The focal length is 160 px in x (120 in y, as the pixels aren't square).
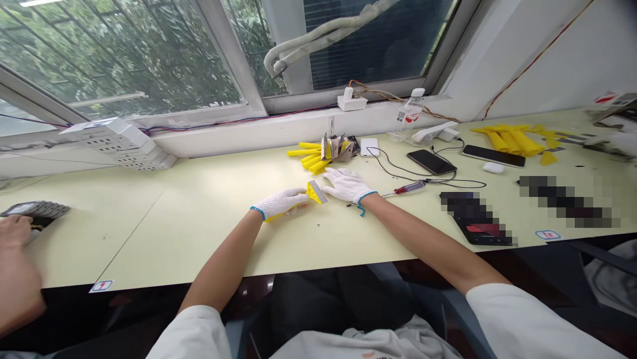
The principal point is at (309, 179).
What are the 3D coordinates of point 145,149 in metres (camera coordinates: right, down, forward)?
(-0.620, -0.152, 0.598)

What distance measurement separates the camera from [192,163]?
711 millimetres

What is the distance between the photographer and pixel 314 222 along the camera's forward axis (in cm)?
41.9

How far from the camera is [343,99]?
1.951 feet

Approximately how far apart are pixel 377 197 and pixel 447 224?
18.3 centimetres

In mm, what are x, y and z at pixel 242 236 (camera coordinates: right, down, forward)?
(-144, 156, 336)

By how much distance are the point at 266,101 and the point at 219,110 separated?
19.3 cm

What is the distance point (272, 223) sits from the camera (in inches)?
16.81

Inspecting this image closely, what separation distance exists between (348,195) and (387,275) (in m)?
0.415

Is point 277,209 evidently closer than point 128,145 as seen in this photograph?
Yes

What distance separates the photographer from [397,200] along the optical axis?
1.432 feet

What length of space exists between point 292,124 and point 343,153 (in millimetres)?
252

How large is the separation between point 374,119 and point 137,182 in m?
1.046

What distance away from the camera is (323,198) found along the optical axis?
0.430m

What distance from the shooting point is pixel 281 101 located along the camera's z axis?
636mm

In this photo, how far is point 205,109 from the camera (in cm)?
61.1

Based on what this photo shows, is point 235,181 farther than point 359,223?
Yes

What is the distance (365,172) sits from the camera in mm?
533

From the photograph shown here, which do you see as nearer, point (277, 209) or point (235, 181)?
point (277, 209)

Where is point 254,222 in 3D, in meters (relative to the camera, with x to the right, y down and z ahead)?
(-0.122, 0.124, 0.352)

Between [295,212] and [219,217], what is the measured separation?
320mm
